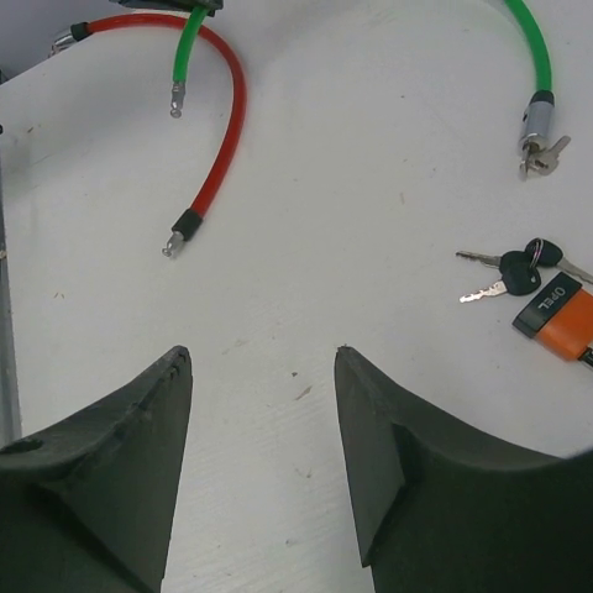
The separation between the fingertips and the orange padlock @ (565, 318) measures 239 mm.
Horizontally, the small key @ (520, 278) is offset from the gripper to the right.
Relative to the camera, the small key @ (520, 278) sits at a depth of 330 mm.
